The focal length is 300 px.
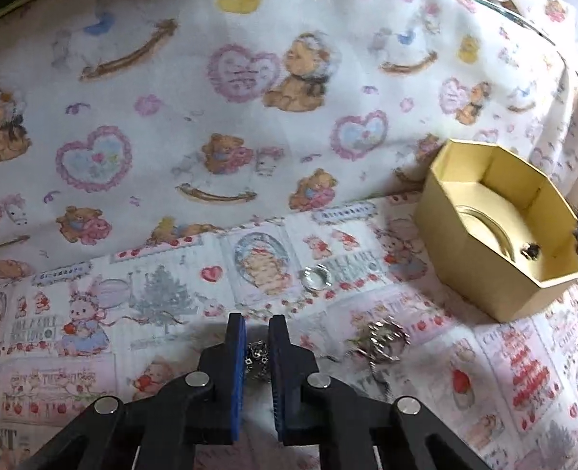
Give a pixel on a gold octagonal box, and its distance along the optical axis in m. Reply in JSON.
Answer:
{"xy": [470, 234], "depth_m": 0.124}

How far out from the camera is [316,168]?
0.515 ft

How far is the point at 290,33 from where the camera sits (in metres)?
0.097

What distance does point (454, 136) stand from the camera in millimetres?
177

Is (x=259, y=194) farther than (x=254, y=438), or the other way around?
(x=259, y=194)

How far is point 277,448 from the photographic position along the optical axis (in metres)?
0.093

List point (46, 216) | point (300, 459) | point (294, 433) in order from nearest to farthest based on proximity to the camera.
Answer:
point (294, 433), point (300, 459), point (46, 216)

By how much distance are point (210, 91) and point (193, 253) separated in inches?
3.31

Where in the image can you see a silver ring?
(317, 278)

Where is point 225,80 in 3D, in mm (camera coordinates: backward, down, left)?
(-104, -62, 24)

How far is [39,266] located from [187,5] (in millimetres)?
159

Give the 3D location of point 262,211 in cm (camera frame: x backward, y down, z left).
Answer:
(-16.6, -1.3, 1.5)

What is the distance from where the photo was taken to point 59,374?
95mm

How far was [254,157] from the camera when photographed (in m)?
0.138

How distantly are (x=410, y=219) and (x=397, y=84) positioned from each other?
8.7cm

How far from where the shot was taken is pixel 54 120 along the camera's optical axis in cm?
8.3

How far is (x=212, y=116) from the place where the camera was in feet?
0.375

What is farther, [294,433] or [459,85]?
[459,85]

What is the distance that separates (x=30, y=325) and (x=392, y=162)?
0.234m
